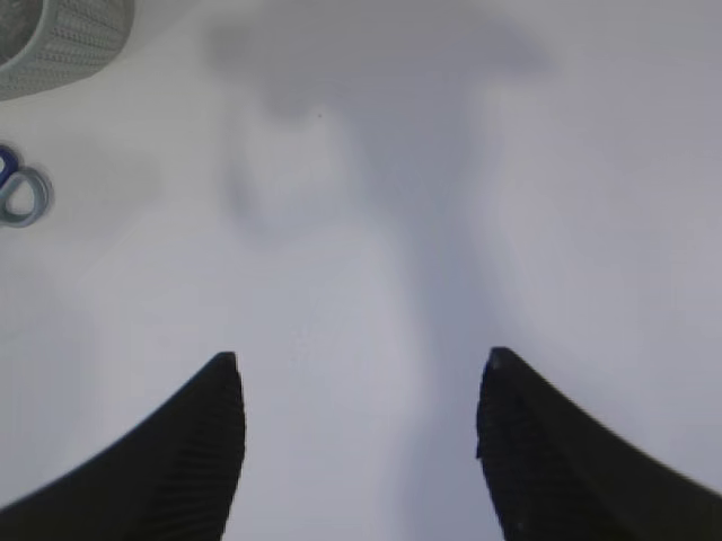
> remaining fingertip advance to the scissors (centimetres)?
Roughly 21.0 cm
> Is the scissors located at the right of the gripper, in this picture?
No
